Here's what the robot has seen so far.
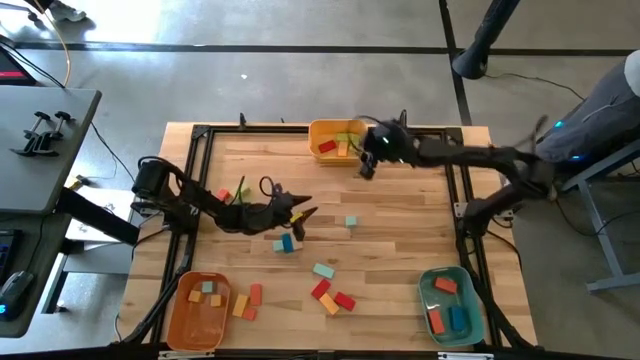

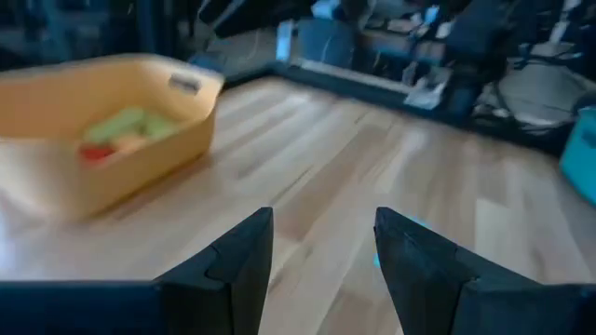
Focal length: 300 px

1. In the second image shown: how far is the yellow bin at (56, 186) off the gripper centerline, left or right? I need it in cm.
17.8 to the left
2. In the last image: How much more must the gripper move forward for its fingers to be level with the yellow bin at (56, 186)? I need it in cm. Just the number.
9.3
